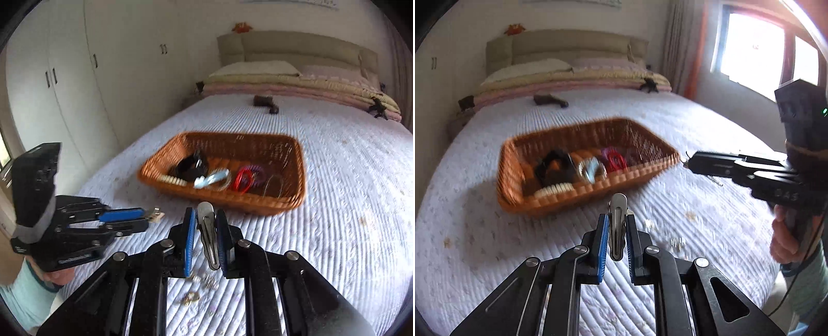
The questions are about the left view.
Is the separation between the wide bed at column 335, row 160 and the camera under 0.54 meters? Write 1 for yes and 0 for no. 1
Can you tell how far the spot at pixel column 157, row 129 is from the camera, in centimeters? 67.1 centimeters.
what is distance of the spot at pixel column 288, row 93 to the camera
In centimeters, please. Looks like 90.2 centimeters.
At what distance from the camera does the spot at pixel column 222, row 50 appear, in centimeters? Close to 138.9 centimeters.
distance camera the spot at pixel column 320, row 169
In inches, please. Depth: 11.5 inches.
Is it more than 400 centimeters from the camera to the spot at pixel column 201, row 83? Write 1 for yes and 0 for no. 0
